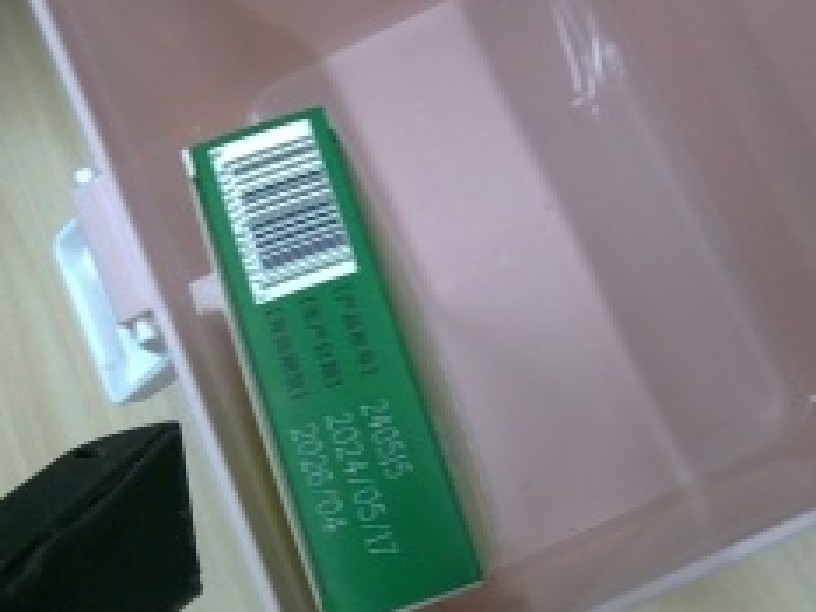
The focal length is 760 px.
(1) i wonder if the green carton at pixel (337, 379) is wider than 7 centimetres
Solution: no
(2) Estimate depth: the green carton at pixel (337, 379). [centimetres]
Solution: Estimated at 13.3 centimetres.
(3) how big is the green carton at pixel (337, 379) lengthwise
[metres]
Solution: Around 0.092 metres, longest side.
